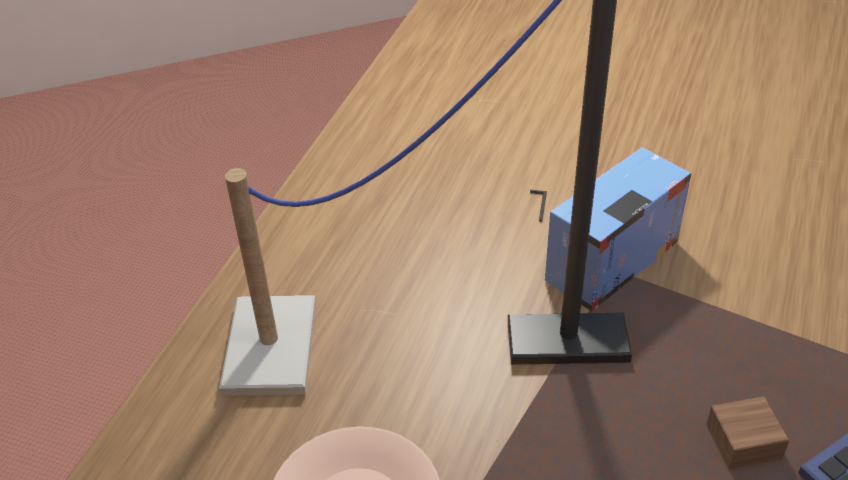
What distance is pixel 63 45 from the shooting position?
9.094 feet

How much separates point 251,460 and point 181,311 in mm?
1367

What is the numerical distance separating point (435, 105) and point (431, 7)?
24.7cm

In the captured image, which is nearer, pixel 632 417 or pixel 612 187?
pixel 632 417

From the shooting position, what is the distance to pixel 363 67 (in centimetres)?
287.6

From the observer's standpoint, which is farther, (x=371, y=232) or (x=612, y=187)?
(x=371, y=232)

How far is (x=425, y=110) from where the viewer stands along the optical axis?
1.242 meters

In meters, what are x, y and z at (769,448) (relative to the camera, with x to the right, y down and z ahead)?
(0.293, 0.177, 0.829)

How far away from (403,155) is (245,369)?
0.273m

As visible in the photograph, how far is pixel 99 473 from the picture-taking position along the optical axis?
856 mm

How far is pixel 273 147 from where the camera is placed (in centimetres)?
260.3

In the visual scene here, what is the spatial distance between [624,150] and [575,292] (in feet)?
1.104

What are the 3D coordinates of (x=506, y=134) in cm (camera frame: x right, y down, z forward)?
(10.1, -12.9, 120.0)

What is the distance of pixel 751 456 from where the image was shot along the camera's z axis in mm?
833

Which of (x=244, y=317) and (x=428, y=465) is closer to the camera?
(x=428, y=465)

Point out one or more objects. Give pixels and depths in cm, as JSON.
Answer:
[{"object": "block", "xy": [747, 432], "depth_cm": 83.3}]

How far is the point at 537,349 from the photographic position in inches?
36.44

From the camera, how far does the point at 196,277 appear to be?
2250mm
